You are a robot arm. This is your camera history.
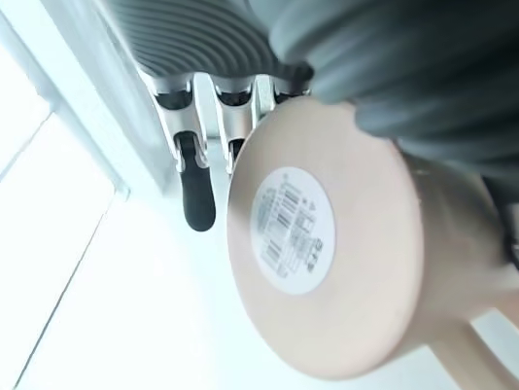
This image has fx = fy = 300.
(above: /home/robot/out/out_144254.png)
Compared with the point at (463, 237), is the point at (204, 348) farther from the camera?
yes
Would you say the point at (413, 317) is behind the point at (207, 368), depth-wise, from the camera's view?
no
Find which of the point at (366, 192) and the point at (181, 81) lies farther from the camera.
the point at (181, 81)
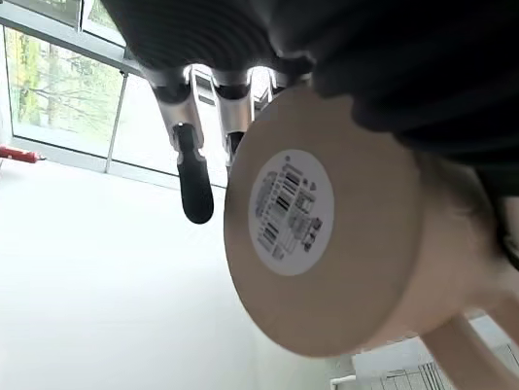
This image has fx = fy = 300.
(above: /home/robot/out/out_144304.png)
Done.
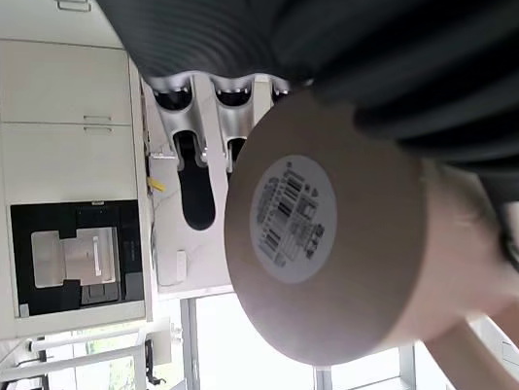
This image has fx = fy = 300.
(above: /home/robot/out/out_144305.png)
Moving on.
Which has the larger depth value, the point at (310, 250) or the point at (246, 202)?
the point at (246, 202)
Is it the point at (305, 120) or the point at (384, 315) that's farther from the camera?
the point at (305, 120)
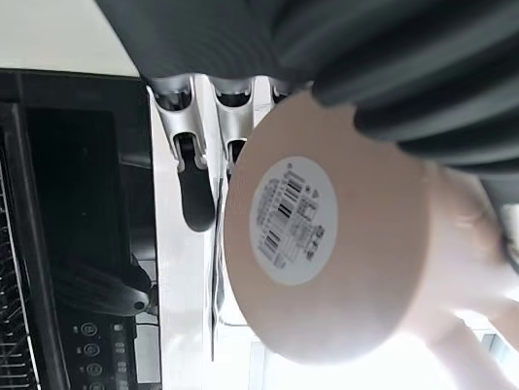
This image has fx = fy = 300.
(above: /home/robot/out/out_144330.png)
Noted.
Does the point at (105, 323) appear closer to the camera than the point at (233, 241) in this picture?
no
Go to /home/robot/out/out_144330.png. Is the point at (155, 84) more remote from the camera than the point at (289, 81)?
yes
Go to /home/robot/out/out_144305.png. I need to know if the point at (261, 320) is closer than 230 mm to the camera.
yes
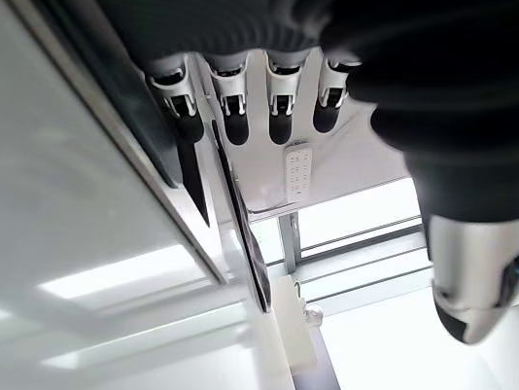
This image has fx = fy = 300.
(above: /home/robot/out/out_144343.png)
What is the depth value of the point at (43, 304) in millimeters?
about 62 mm
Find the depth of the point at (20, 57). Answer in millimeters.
about 63 mm
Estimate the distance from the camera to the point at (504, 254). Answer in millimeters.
about 64 mm
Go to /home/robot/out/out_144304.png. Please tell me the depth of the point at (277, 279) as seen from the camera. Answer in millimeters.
about 97 mm
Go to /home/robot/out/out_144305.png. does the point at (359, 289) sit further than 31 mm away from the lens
yes
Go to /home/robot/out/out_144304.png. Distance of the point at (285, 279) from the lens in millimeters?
about 95 mm
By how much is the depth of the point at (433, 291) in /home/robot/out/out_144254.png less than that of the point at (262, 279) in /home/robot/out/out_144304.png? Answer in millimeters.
36 mm
